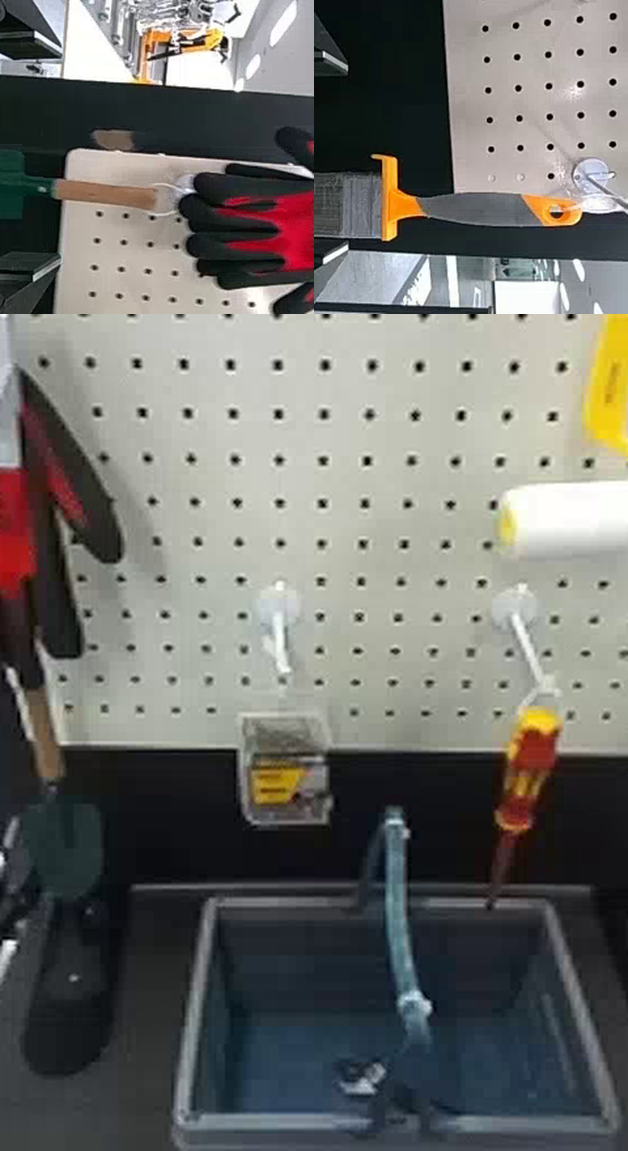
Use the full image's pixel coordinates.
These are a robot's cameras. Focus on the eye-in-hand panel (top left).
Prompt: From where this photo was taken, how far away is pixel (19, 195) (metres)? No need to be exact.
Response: Approximately 0.28 metres.

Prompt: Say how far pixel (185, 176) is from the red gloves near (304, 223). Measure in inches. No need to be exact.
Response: That's roughly 5 inches.

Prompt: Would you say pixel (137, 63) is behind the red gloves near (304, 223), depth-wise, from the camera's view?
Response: yes

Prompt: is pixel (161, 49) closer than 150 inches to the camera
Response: no

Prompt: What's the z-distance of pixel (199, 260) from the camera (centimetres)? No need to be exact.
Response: Somewhere near 22 centimetres.

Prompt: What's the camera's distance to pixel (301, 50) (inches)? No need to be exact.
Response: Around 134 inches.

